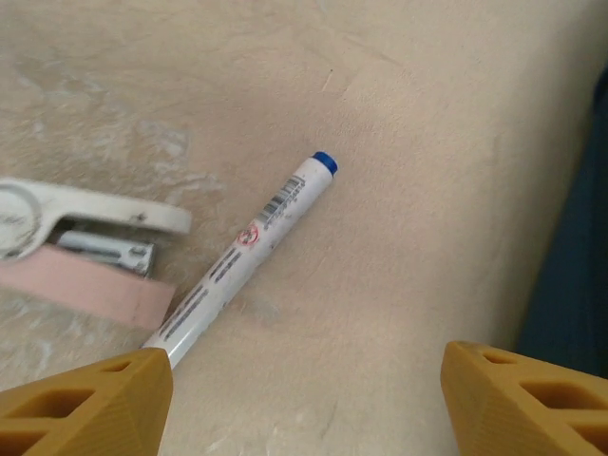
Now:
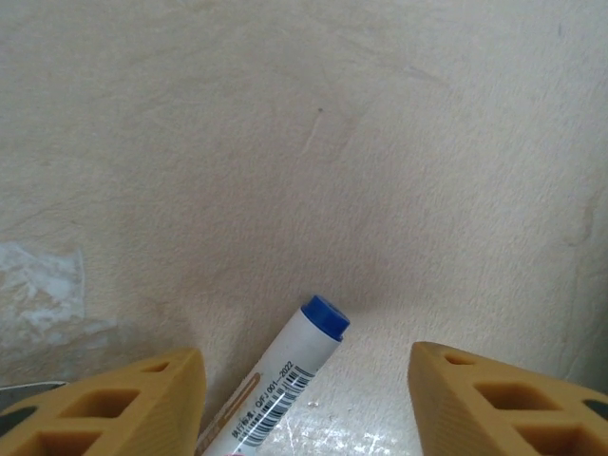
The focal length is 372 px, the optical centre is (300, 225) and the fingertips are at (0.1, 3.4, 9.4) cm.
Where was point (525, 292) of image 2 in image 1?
[462, 191]
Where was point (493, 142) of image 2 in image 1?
[431, 99]
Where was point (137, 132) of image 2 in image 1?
[230, 70]
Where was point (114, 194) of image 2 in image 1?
[213, 100]
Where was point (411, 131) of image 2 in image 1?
[383, 87]
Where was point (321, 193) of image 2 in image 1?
[332, 114]
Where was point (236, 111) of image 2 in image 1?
[284, 66]
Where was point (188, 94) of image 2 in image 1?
[259, 54]
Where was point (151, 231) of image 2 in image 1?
[232, 123]
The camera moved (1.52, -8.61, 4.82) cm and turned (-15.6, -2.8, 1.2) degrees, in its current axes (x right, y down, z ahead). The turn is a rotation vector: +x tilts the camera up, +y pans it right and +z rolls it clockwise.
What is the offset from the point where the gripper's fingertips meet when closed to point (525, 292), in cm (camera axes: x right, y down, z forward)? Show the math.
In image 1: (462, 191)
Lens distortion: small
With the camera's turn undone = (462, 191) rotated by (15.6, 2.8, -1.2) degrees = (494, 77)
Disparity in y = 77 − 292 = -215 px
Pixels from centre = 77 − 225 = -148 px
Depth = (focal length × move down − pixels from centre × move ahead) ÷ disparity = (372 × (-8.61) − (-148) × 4.82) ÷ (-215) = (-3202.92 − (-713.36)) ÷ (-215) = -2489.56 ÷ (-215) = 11.6 cm
Right of the camera = (x − centre x) × depth ÷ focal length = (525 − 300) × 11.6 ÷ 372 = 7.0 cm
Down from the camera = (y − centre y) × depth ÷ focal length = (292 − 225) × 11.6 ÷ 372 = 2.1 cm
Offset = (right, down, depth) − fingertips = (7.0, 2.1, 11.6) − (0.1, 3.4, 9.4) = (6.9, -1.3, 2.2) cm
Between the fingers? no
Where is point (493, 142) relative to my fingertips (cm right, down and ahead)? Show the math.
In image 1: (431, 99)
Lens distortion: small
With the camera's turn undone = (431, 99) rotated by (15.6, 2.8, -1.2) degrees = (469, -37)
Disparity in y = -37 − 142 = -179 px
Pixels from centre = -37 − 225 = -262 px
Depth = (focal length × move down − pixels from centre × move ahead) ÷ disparity = (372 × (-8.61) − (-262) × 4.82) ÷ (-179) = (-3202.92 − (-1262.84)) ÷ (-179) = -1940.08 ÷ (-179) = 10.8 cm
Right of the camera = (x − centre x) × depth ÷ focal length = (493 − 300) × 10.8 ÷ 372 = 5.6 cm
Down from the camera = (y − centre y) × depth ÷ focal length = (142 − 225) × 10.8 ÷ 372 = -2.4 cm
Offset = (right, down, depth) − fingertips = (5.6, -2.4, 10.8) − (0.1, 3.4, 9.4) = (5.5, -5.8, 1.4) cm
Between the fingers? no
